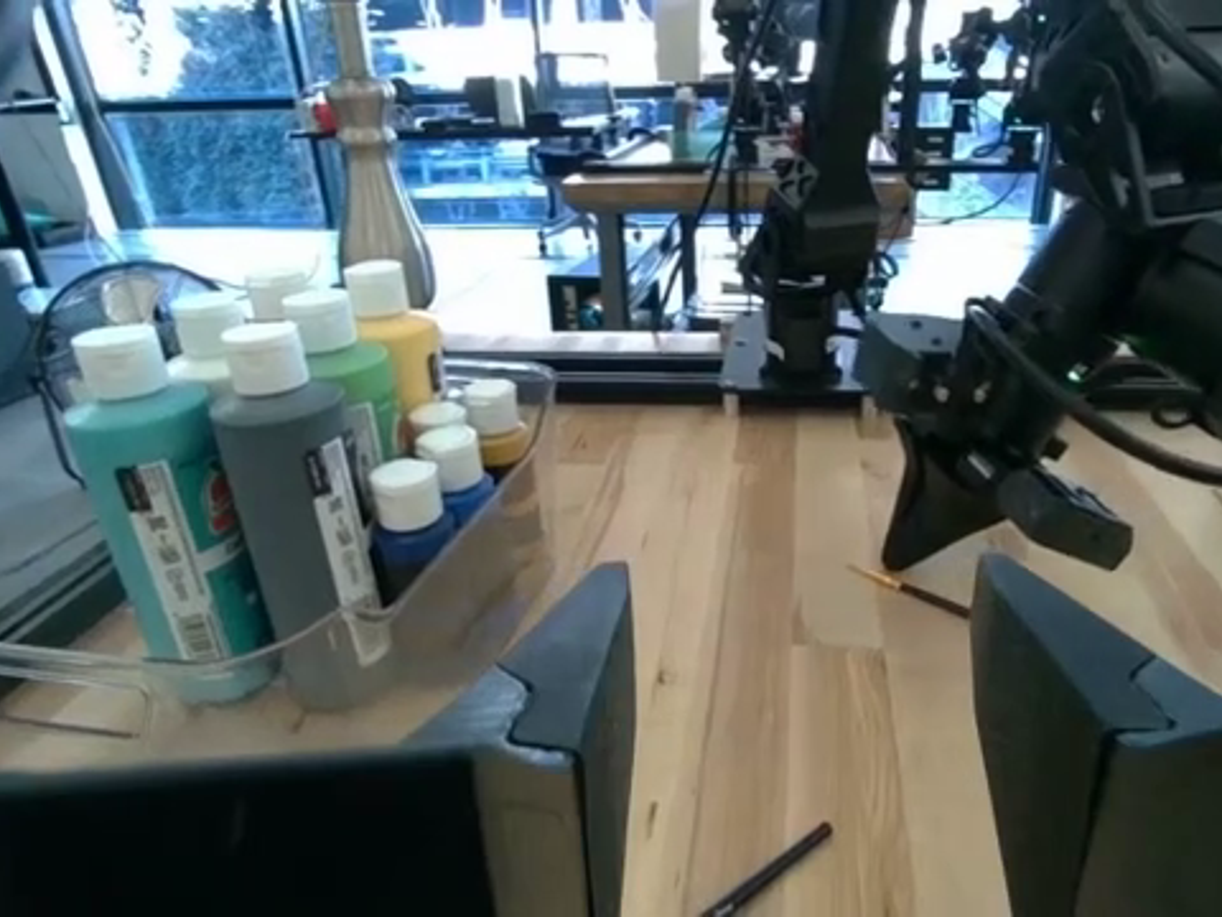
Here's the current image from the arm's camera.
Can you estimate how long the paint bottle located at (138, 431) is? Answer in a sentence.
The actual length of the paint bottle located at (138, 431) is close to 14.1 centimetres.

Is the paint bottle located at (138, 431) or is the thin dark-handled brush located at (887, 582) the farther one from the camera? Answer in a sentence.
Comparing the thin dark-handled brush located at (887, 582) and the paint bottle located at (138, 431), the more distant object is the thin dark-handled brush.

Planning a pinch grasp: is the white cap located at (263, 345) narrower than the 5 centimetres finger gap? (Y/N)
Y.

